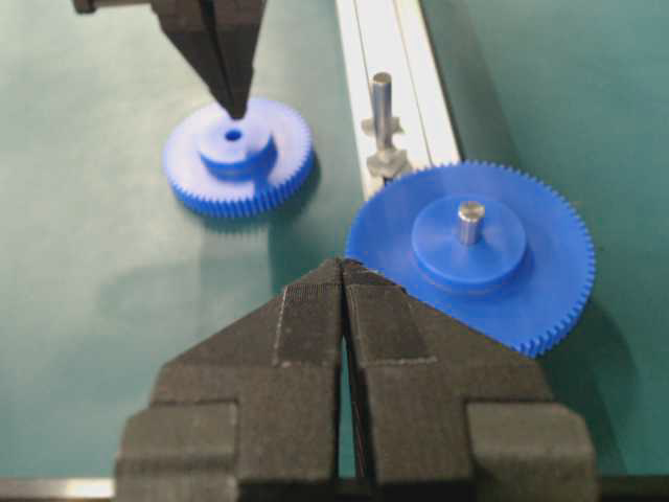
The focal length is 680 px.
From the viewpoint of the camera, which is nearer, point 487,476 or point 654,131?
point 487,476

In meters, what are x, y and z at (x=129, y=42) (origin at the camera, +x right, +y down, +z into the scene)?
(-0.159, -0.173, 0.538)

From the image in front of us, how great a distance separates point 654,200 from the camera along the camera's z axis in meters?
0.399

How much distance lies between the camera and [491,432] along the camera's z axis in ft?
0.254

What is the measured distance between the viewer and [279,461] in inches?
3.06

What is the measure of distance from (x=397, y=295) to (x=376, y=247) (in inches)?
8.13

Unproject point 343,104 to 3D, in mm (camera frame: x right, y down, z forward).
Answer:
(9, -109, 471)

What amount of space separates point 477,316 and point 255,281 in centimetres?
13.6

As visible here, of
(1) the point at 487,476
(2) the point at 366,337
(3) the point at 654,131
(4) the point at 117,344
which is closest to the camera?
(1) the point at 487,476

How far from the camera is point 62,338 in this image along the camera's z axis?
1.228 feet

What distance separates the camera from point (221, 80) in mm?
331

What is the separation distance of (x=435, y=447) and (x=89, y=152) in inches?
17.19

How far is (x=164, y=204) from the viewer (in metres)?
0.429

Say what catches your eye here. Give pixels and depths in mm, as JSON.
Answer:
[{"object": "thin silver-grey metal shaft", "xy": [382, 99], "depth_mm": 377}]

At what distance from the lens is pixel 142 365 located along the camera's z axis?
1.181 feet

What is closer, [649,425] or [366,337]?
[366,337]

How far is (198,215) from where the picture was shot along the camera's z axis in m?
0.421

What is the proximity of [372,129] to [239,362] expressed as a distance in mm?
349
